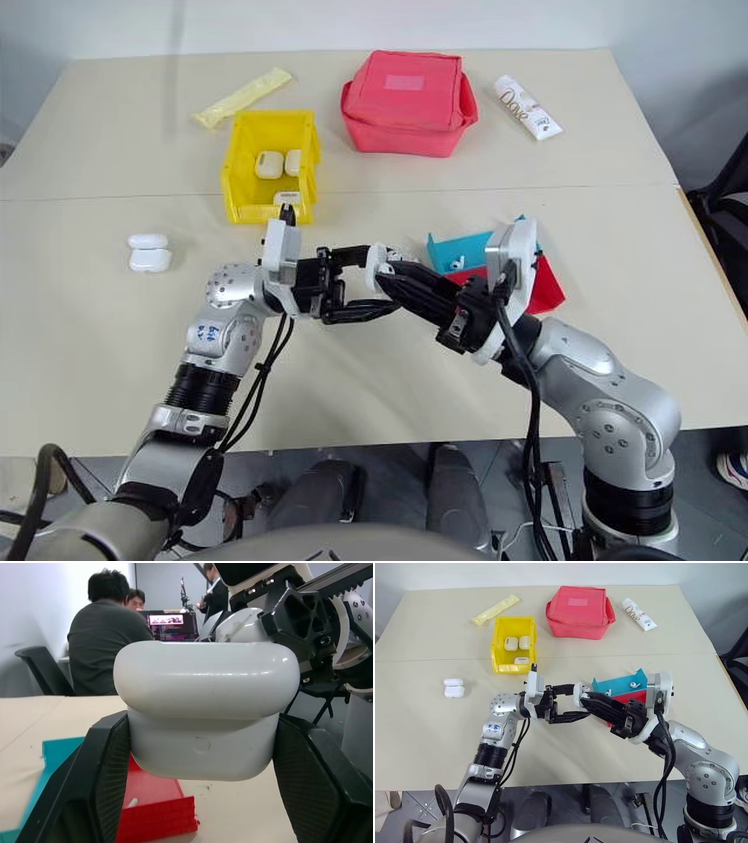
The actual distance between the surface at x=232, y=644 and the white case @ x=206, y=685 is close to 0.02 m.
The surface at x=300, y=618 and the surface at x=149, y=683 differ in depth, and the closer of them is the surface at x=149, y=683.
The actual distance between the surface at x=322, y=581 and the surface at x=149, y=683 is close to 0.11 m.
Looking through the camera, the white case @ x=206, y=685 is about 0.08 m away.
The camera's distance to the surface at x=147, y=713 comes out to 0.08 m.
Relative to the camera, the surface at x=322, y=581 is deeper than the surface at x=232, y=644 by 0.05 m.
